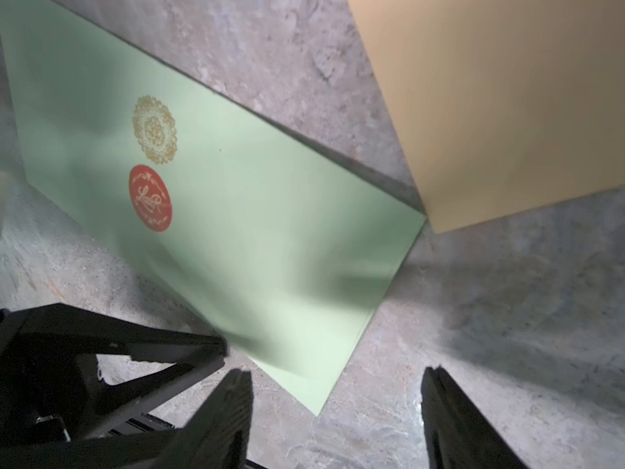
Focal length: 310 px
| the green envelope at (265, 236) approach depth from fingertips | 4.2 cm |
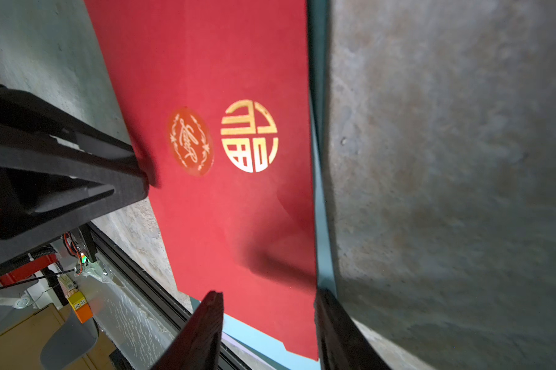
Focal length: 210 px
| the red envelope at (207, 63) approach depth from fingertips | 2.8 cm |
